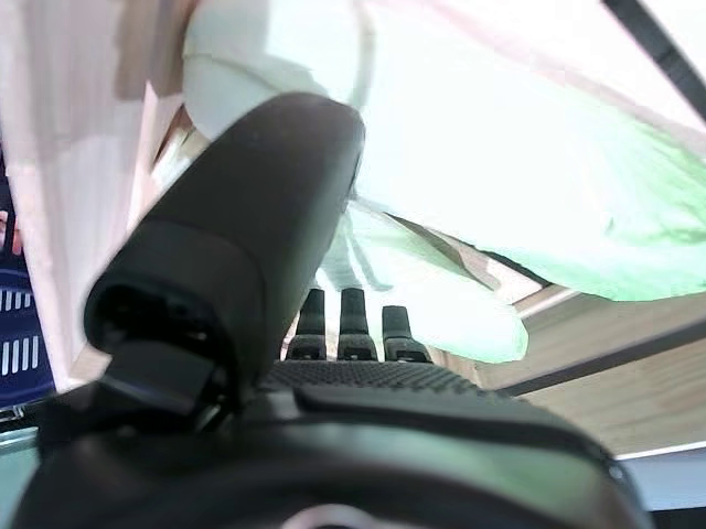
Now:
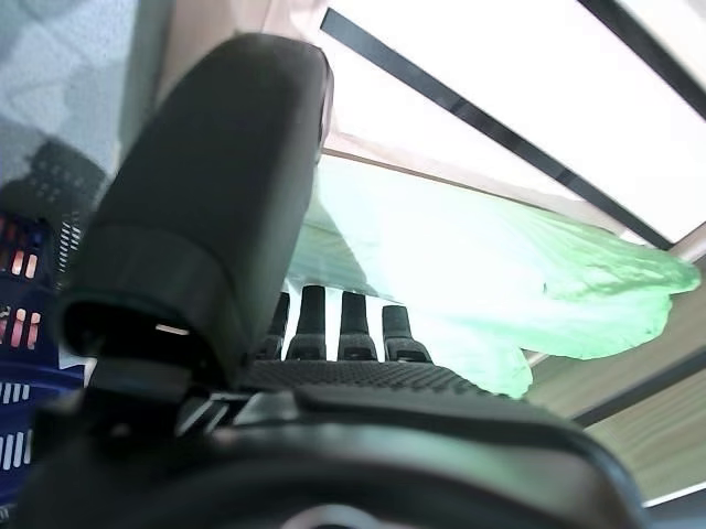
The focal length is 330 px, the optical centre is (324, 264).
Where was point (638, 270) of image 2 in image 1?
out of view
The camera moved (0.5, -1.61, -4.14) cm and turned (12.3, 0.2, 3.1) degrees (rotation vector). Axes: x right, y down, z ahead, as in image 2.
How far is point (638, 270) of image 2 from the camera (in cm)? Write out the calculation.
In image 1: out of view, so can't triangulate
Estimated depth ~ 19.3 cm
